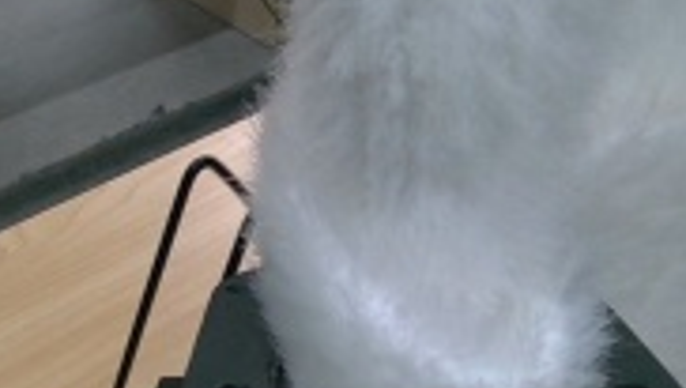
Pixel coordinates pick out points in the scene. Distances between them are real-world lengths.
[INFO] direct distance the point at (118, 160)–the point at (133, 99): 20 centimetres
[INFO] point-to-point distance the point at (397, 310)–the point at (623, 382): 2 centimetres
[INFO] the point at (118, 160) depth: 153 centimetres
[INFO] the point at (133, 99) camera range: 168 centimetres
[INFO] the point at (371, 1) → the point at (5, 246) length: 43 centimetres
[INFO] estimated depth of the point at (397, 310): 8 centimetres
